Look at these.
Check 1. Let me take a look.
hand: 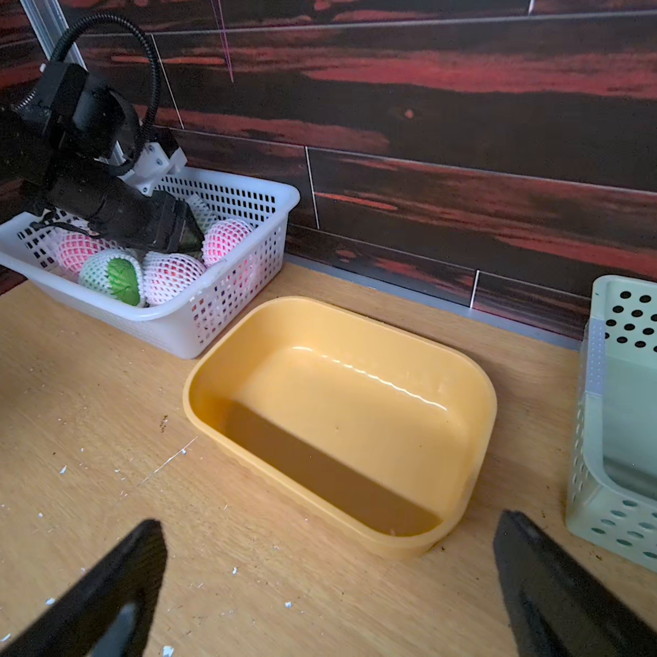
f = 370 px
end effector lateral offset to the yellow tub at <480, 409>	Right by 4.9 inches.
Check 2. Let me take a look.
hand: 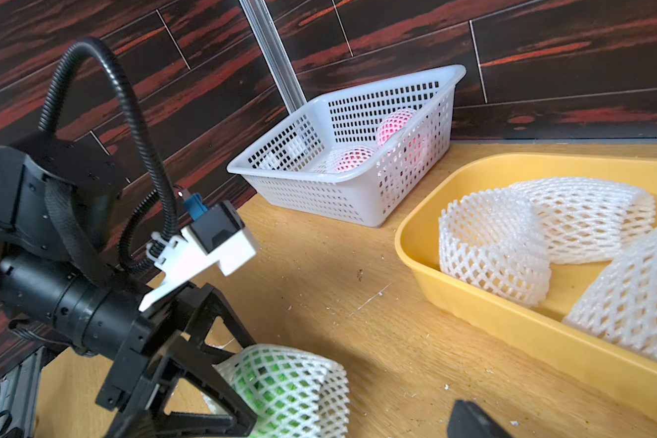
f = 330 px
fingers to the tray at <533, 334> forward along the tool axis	4.0 inches.
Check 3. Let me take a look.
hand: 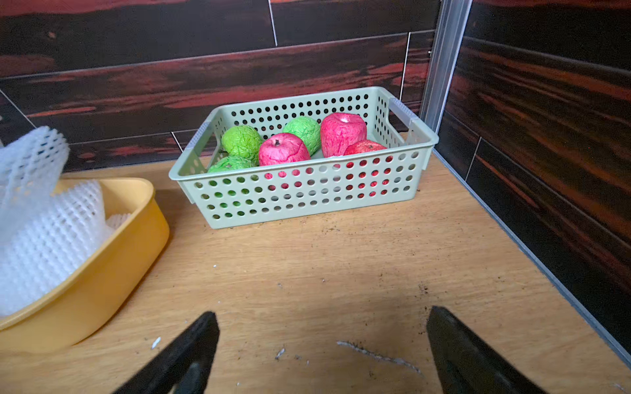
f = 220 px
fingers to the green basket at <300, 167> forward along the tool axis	6.5 inches.
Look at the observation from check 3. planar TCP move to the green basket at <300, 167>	Left by 0.9 inches / up by 0.2 inches.
